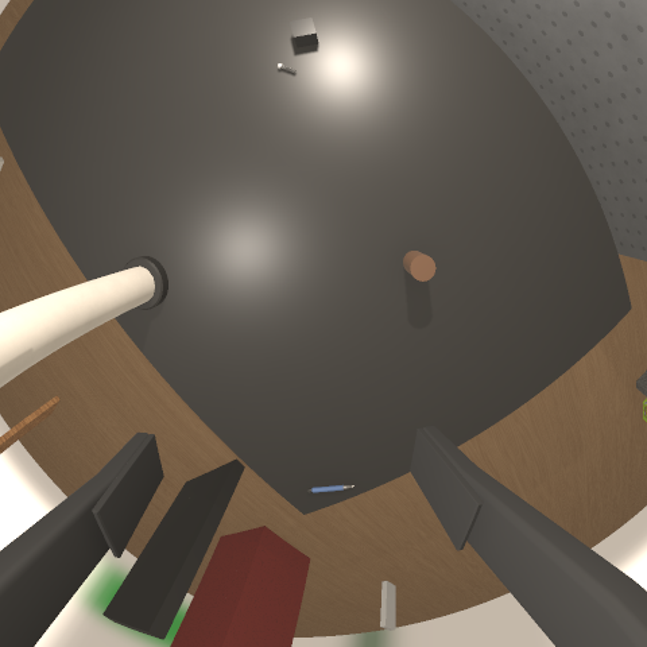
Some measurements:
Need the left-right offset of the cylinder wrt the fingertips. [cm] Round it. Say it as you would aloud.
Right by sixteen centimetres
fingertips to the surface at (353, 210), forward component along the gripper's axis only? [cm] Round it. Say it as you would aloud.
Thirty-two centimetres
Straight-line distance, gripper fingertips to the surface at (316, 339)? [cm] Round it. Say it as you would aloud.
Thirty-six centimetres
